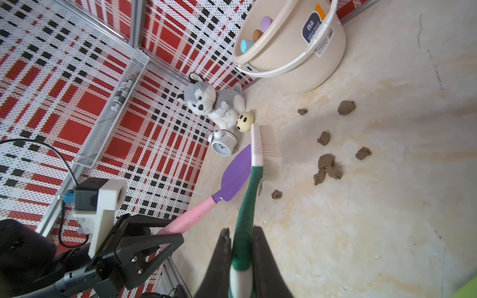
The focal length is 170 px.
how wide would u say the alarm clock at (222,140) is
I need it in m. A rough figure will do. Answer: 0.09 m
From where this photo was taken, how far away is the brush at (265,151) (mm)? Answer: 164 mm
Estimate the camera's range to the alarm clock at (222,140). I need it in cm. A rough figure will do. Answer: 55 cm
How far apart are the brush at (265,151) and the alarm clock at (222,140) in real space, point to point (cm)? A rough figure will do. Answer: 39 cm
